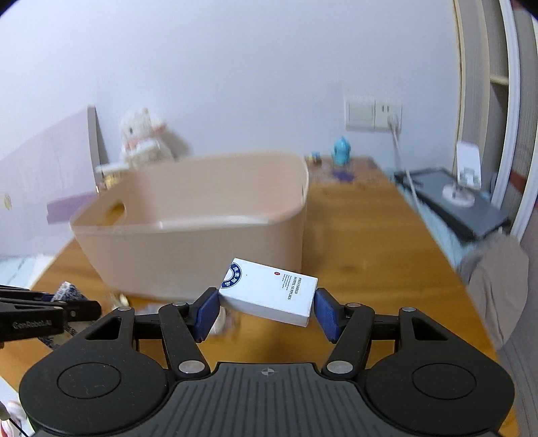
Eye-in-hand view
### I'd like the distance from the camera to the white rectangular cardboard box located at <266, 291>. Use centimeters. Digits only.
14.0

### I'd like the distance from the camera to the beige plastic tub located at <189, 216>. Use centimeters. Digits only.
43.6

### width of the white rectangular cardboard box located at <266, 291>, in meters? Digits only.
0.030

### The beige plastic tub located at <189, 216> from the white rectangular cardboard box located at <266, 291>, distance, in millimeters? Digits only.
333

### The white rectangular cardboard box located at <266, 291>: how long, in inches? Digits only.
2.1

